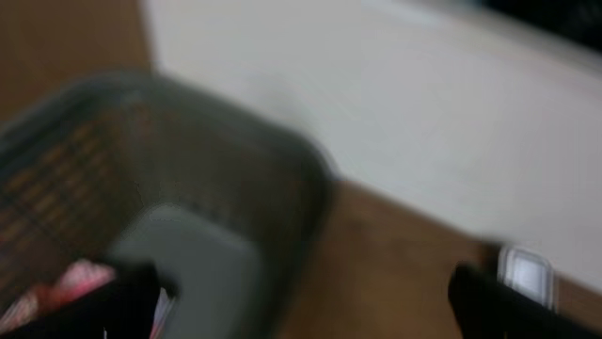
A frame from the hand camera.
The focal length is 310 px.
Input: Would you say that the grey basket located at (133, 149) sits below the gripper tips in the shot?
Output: No
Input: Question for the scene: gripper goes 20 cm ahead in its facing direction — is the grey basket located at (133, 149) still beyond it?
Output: Yes
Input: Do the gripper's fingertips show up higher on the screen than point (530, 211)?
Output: No
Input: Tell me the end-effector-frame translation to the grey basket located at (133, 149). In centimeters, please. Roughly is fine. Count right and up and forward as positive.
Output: (-24, -9, 33)
